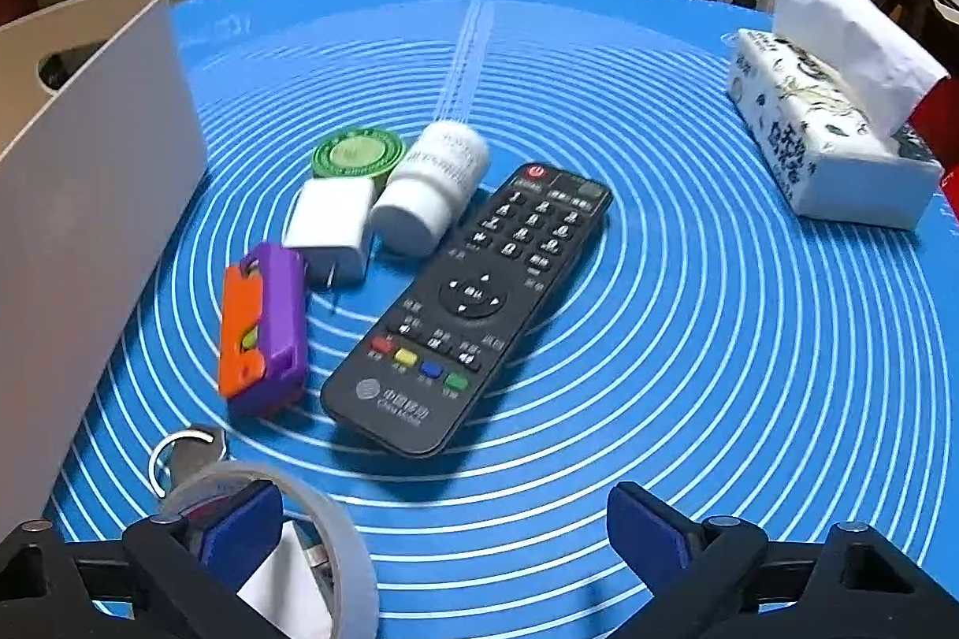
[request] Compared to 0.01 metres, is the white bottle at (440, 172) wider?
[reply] yes
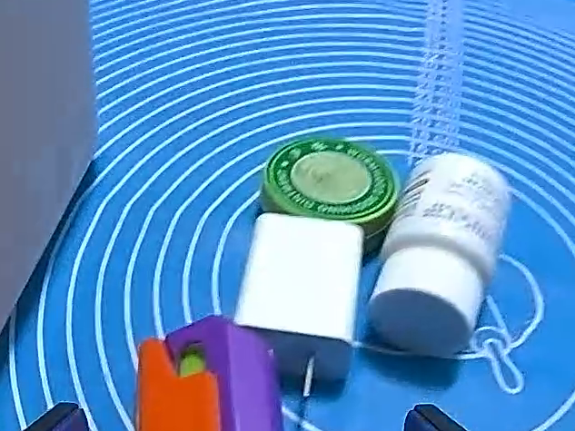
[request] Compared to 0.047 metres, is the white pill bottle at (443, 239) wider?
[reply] no
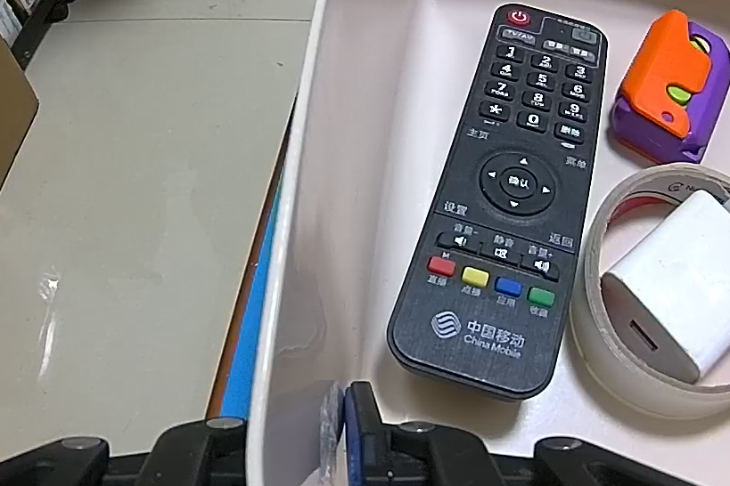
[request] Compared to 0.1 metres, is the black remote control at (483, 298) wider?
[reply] no
